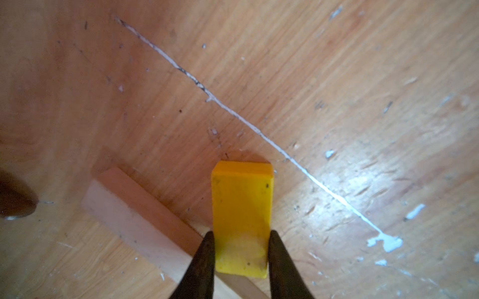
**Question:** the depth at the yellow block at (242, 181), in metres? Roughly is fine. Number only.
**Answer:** 0.08

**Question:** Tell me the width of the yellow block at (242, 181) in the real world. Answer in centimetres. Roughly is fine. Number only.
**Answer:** 3

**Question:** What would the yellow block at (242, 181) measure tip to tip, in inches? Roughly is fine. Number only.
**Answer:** 2

